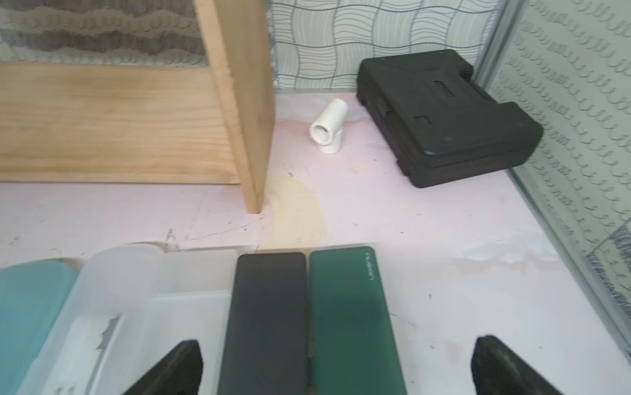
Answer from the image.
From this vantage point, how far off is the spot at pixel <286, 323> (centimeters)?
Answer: About 25.4 cm.
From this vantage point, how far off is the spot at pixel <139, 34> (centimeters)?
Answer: About 47.9 cm.
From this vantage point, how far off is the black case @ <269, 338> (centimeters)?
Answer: About 24.6 cm.
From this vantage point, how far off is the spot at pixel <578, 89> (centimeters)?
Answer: About 36.7 cm.
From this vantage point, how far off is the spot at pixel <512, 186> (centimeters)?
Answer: About 38.7 cm.
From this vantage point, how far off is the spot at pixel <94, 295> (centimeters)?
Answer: About 28.2 cm.
